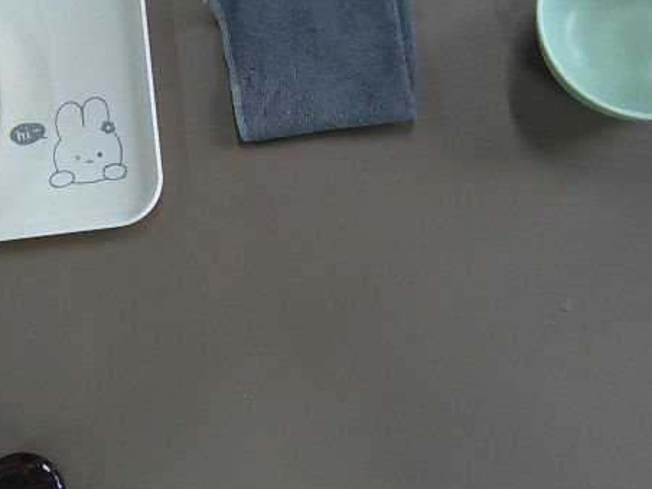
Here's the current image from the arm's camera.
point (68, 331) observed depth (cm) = 48
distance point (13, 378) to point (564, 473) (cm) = 39
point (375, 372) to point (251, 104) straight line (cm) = 20
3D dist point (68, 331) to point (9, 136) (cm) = 15
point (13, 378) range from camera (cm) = 48
